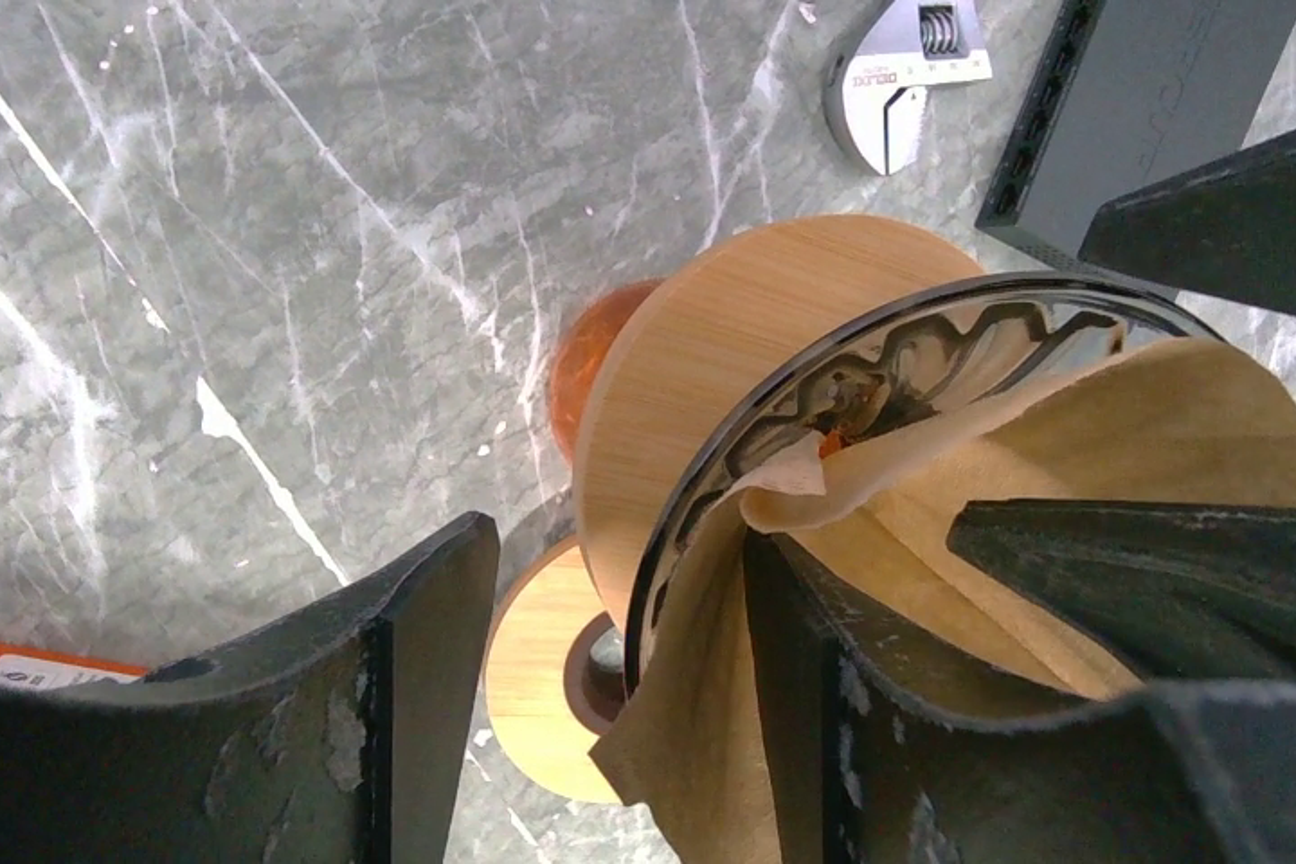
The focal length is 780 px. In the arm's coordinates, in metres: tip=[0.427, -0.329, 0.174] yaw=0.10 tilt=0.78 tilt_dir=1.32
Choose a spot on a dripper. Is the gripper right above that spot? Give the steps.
Dripper: pixel (897, 353)
Going straight down, the gripper lands at: (617, 527)
Gap right in the picture: about 0.029 m
Gap up in the picture: about 0.036 m
Picture right, in the arm's axes = (cos(yaw), sin(yaw)) = (cos(0.10), sin(0.10)) = (0.995, 0.100)
Picture up, in the arm's axes = (-sin(yaw), cos(yaw)) = (-0.100, 0.995)
Move = gap right * picture right + gap up * picture up = 0.029 * (0.995, 0.100) + 0.036 * (-0.100, 0.995) = (0.025, 0.039) m
Target = tip + move = (0.427, -0.329) + (0.025, 0.039) = (0.452, -0.290) m
Length of the move = sqrt(0.025^2 + 0.039^2) = 0.046 m
Lined up (within 0.02 m)? 0.046 >= 0.02, so no
